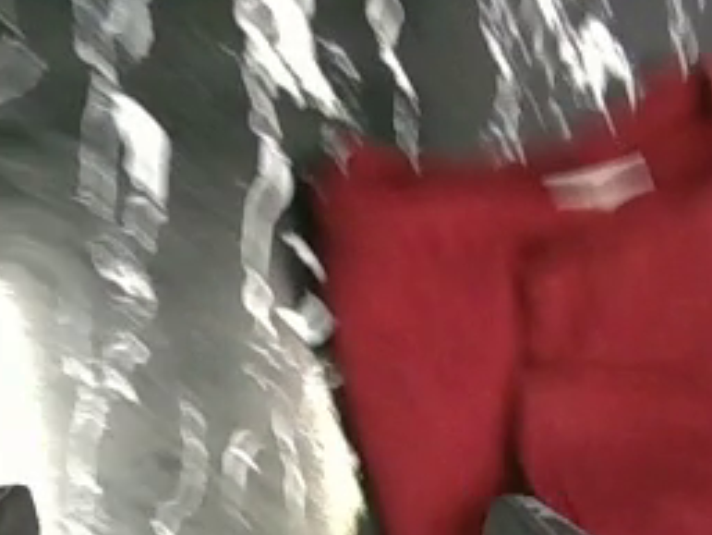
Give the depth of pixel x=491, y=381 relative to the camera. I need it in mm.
~369 millimeters
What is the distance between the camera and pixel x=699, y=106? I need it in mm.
~425 millimeters
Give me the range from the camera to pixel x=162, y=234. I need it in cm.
~31.6 centimeters
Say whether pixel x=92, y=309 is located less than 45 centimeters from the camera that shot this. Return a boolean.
true
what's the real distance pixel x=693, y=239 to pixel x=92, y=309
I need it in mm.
~224 millimeters
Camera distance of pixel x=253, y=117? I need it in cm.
~33.0 centimeters
